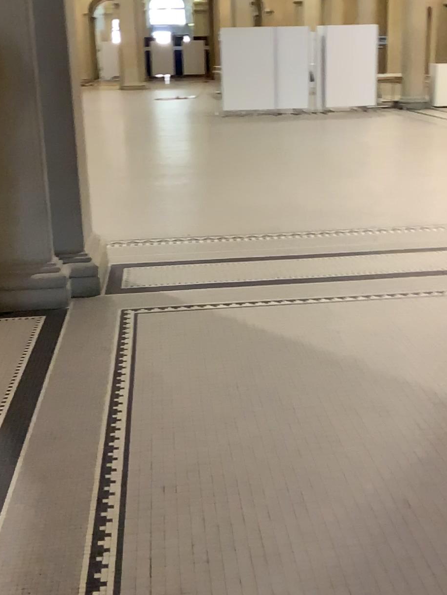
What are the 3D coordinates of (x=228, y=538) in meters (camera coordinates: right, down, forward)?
(0.02, 0.77, 2.54)

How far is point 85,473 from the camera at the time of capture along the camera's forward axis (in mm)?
2965

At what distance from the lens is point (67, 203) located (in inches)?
193

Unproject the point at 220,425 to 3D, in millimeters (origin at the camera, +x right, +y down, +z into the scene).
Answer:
(-9, 530, 3271)

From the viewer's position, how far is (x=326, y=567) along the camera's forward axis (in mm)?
2387

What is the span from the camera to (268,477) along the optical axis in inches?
113

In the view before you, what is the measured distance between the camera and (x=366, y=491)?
2.76m

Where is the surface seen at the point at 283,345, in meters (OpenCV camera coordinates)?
(0.31, 0.25, 4.08)

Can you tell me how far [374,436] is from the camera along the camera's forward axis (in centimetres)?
313

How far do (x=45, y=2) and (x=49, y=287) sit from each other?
5.66 feet

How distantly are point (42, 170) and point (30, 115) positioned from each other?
342mm

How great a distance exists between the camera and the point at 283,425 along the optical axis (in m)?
3.25

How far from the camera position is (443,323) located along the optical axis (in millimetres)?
4292

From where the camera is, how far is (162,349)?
4085 mm
